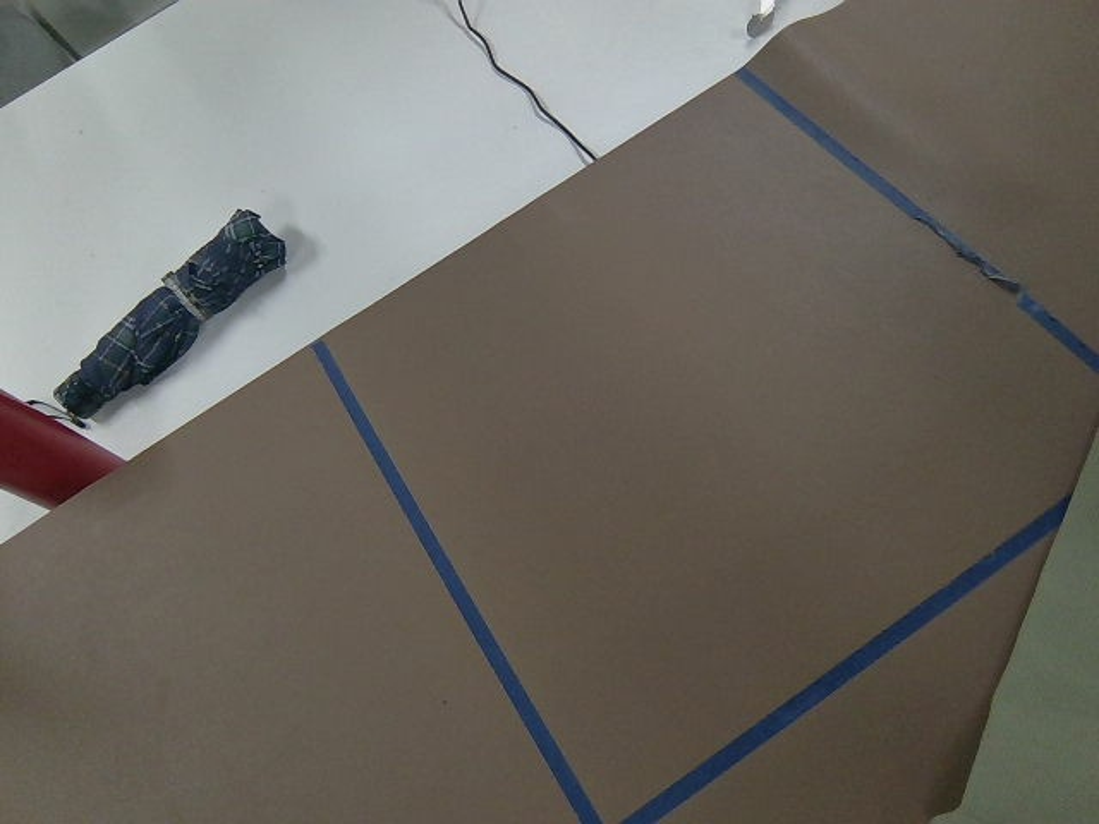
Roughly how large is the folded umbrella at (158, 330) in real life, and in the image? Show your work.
True span ≈ 24.8 cm
Opposite edges: (68, 412), (268, 231)
Apparent span = sqrt((268 - 68)^2 + (412 - 231)^2) = 270 px
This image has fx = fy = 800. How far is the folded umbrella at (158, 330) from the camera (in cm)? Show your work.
Depth = focal length * true span / apparent span = 800 * 24.8 / 270 = 73.5 cm
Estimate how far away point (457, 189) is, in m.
0.790
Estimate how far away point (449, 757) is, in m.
0.462
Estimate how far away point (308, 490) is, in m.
0.557
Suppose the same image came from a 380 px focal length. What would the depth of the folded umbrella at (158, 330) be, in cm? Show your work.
Depth = focal length * true span / apparent span = 380 * 24.8 / 270 = 34.9 cm
